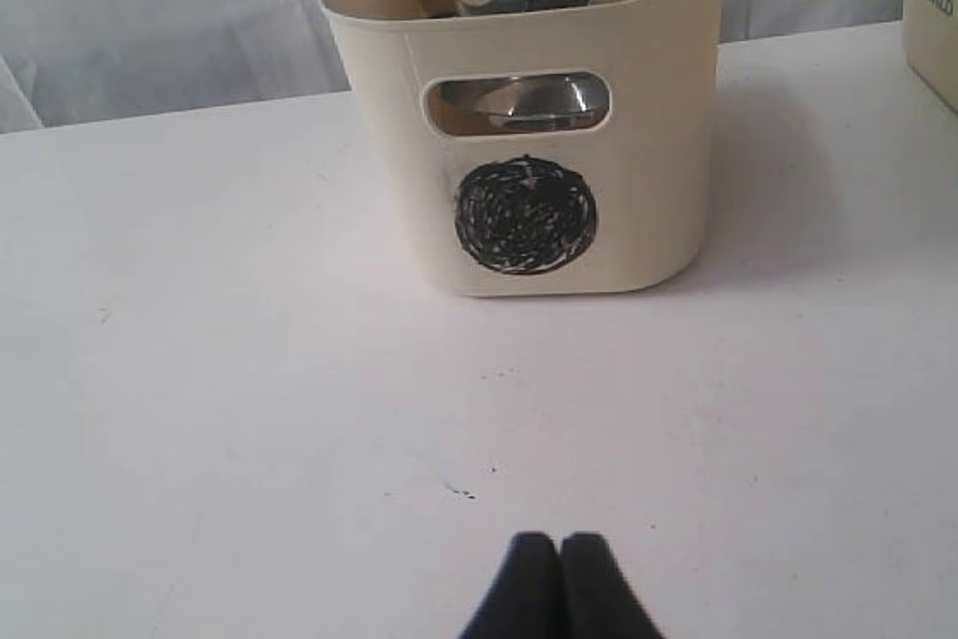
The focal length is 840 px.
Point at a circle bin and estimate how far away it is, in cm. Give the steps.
Position in the image: (543, 145)
Edge pixels: (375, 145), (709, 145)
Size in the image = 709 - 375 = 334 px
Actual size ~ 15.4 cm
Distance from the camera = focal length * actual size / size in the image = 840 * 15.4 / 334 = 38.7 cm
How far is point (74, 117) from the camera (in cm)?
77.3
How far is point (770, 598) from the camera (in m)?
0.278
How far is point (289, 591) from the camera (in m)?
0.303
